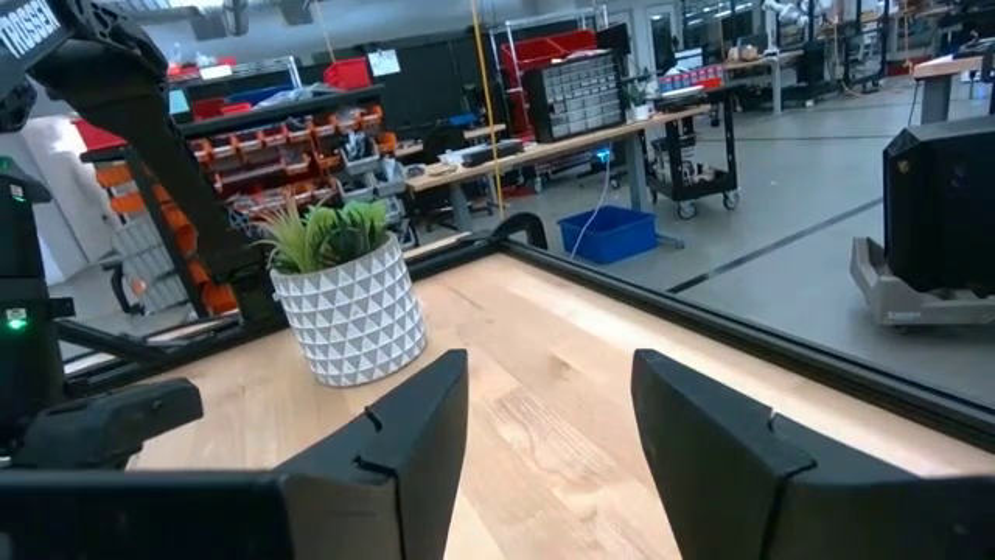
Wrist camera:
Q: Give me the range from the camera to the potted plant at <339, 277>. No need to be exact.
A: about 46 centimeters
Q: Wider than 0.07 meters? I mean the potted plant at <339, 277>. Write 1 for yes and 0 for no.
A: 1
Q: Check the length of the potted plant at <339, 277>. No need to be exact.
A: about 18 centimeters
